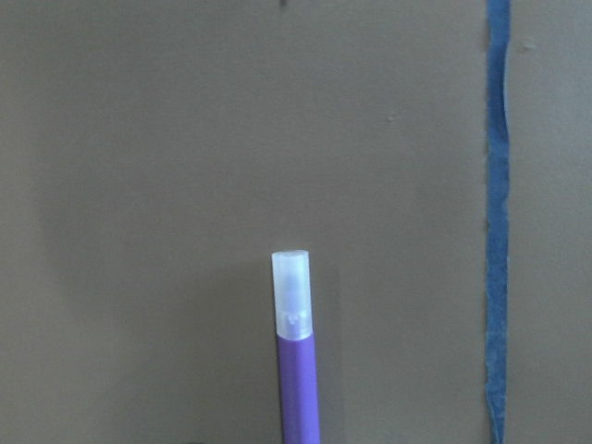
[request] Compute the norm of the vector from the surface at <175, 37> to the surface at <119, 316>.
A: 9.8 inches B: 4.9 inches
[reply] B: 4.9 inches
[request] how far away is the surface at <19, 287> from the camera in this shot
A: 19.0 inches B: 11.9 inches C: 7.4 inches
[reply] C: 7.4 inches
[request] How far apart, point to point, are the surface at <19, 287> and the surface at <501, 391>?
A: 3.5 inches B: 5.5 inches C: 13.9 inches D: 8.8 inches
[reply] D: 8.8 inches
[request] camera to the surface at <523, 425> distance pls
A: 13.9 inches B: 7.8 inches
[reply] B: 7.8 inches
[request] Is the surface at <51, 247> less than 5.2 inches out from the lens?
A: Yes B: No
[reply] B: No
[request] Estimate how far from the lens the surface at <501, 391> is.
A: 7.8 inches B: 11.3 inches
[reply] A: 7.8 inches
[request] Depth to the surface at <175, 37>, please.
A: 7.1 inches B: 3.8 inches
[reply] A: 7.1 inches
